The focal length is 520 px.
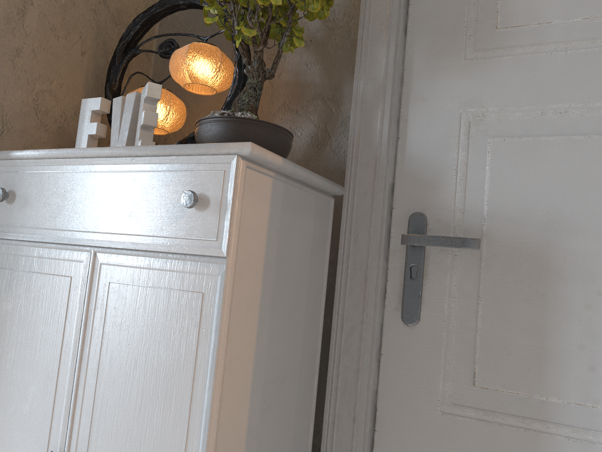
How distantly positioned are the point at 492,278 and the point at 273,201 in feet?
1.46

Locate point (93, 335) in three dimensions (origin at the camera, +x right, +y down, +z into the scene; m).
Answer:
(-0.39, 0.19, 0.89)

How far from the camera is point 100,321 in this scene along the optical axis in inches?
34.7

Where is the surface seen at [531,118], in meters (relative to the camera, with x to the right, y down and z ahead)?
(0.40, -0.21, 1.00)

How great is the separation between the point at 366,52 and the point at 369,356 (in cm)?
64

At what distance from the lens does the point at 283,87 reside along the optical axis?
4.21 ft

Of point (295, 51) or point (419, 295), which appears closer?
point (419, 295)

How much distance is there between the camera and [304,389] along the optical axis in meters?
1.01

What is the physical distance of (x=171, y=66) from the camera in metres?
1.16

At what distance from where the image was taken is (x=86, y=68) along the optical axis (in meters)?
1.29

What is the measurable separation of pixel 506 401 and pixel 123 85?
120 cm

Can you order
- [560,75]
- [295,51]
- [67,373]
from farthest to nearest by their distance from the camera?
[295,51]
[560,75]
[67,373]

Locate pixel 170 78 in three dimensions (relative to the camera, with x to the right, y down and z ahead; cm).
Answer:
(-43, -41, 145)

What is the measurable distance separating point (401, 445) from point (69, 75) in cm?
112

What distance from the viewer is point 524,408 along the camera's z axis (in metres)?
0.94

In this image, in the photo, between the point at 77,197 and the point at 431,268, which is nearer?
the point at 77,197

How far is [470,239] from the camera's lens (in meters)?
0.99

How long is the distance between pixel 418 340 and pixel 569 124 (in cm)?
50

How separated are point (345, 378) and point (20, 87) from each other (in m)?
0.94

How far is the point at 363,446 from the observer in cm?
103

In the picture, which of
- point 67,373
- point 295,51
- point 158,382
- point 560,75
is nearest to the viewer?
point 158,382

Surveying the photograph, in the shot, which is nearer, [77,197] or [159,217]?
[159,217]

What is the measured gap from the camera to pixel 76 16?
126 centimetres
